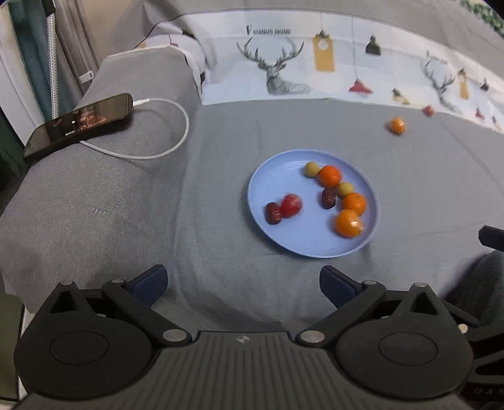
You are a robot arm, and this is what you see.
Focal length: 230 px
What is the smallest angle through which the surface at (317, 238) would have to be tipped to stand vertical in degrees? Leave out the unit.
90
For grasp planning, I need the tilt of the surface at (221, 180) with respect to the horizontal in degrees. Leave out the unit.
0
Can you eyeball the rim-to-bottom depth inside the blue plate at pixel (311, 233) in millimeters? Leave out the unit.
20
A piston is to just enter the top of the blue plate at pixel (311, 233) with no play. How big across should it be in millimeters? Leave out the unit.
182
